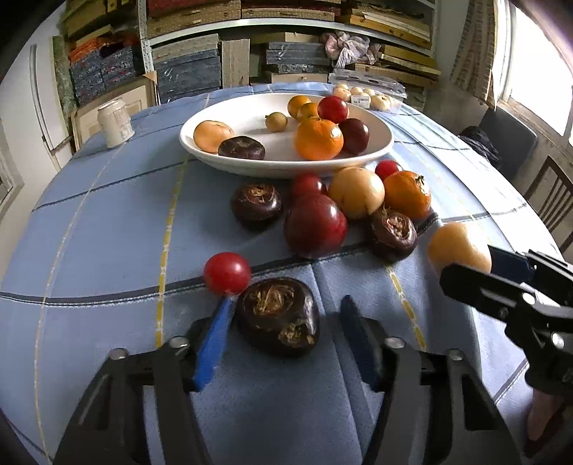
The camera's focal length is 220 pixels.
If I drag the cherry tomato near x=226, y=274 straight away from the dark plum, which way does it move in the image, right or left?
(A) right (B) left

B

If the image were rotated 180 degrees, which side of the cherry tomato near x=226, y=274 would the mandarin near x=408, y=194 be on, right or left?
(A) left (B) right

A

